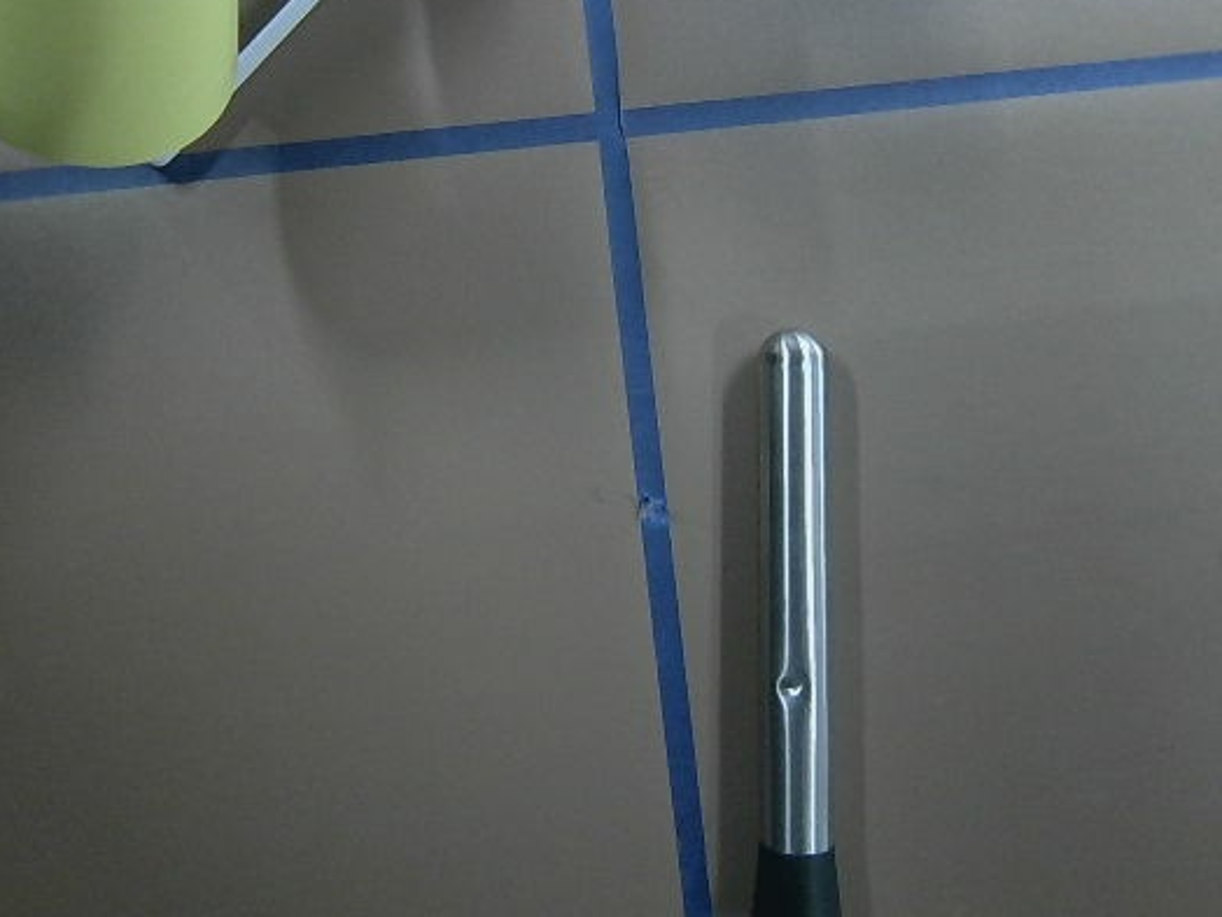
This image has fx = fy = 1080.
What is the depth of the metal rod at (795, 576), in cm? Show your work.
Physical span ≈ 17.3 cm
Edge pixels: (794, 332), (797, 855)
Span in the image = √((797 − 794)² + (855 − 332)²) = 523 px
Distance from the camera = focal length × physical span ÷ span in the image = 1080 × 17.3 ÷ 523 = 35.7 cm
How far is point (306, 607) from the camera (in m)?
0.37
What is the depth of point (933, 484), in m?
0.38
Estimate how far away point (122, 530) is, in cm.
36.8
